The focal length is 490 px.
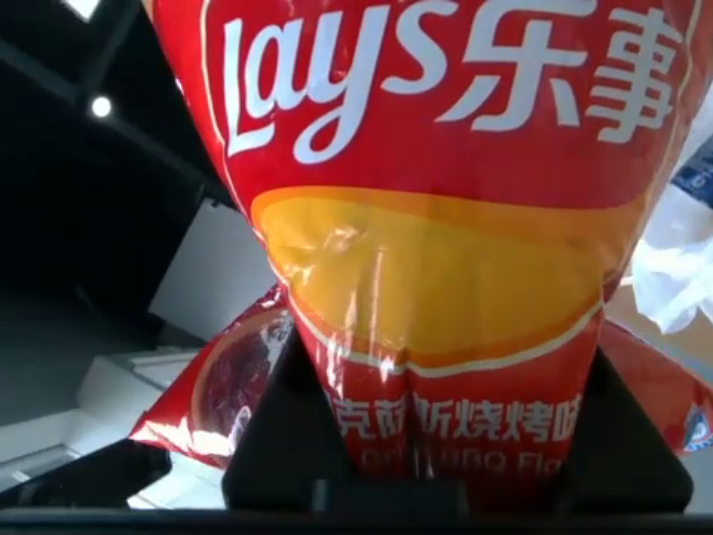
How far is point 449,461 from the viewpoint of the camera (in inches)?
2.72

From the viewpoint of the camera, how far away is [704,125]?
47.1cm

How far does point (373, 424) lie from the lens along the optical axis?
0.222 ft

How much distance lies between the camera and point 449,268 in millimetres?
59

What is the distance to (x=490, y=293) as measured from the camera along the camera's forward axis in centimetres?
6.0

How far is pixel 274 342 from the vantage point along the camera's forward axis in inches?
4.14

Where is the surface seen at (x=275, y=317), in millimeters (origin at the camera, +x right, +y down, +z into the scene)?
(-18, 11, 107)

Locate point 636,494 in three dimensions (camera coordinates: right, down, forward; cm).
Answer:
(3.8, 3.1, 6.3)

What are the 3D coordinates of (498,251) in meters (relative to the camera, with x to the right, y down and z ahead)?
(0.017, -0.002, 0.058)

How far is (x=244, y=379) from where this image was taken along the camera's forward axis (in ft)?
0.34

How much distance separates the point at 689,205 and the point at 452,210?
19.04 inches

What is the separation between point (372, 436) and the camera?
69 millimetres

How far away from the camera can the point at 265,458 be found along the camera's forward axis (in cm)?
7.1
